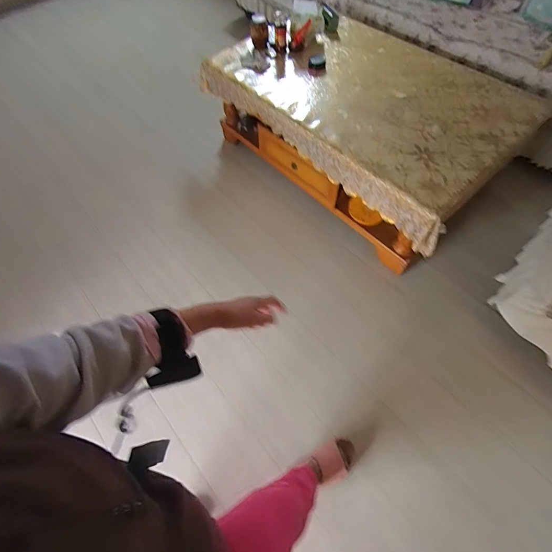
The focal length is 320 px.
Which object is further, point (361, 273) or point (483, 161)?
point (361, 273)

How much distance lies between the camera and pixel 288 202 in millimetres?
1639

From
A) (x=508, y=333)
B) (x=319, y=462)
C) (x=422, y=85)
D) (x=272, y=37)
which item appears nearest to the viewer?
(x=319, y=462)

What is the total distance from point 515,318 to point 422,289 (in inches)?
12.93

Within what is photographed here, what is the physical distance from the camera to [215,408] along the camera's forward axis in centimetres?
124.2

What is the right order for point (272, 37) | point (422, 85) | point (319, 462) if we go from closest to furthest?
point (319, 462) → point (422, 85) → point (272, 37)

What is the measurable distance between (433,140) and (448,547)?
136.2cm

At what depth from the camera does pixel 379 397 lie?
130.1cm

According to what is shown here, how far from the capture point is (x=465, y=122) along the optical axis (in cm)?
122.7

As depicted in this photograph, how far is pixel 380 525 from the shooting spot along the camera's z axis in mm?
1191

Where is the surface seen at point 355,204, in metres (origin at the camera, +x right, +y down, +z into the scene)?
(0.345, -0.318, 1.404)

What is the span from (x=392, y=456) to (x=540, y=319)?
0.702m

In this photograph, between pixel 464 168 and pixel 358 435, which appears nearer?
pixel 464 168

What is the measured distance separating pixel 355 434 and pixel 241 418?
0.423 meters

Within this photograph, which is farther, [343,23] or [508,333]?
[343,23]

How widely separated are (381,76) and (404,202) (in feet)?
2.348

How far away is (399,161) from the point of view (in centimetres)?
112.8

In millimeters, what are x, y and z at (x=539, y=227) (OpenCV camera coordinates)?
(1194, -226, 1482)

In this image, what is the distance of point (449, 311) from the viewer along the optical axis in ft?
4.338

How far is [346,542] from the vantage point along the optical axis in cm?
119.9

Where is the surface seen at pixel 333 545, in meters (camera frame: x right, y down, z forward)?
(0.201, 0.938, 1.208)

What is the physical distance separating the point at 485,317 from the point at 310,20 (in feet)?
4.894

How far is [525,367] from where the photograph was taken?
116.9cm
